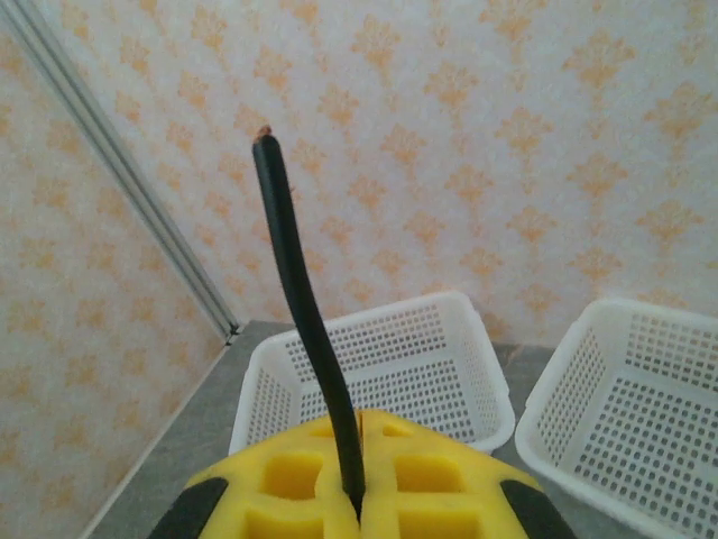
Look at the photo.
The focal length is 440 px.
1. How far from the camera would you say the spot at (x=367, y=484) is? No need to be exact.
6 cm
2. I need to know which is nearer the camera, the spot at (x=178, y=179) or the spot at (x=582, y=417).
The spot at (x=582, y=417)
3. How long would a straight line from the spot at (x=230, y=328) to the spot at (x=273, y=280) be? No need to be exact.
21 cm
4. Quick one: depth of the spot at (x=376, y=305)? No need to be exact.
76 cm
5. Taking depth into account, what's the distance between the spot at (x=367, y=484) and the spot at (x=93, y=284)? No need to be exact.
80 cm
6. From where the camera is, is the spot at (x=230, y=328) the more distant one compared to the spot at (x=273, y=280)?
Yep
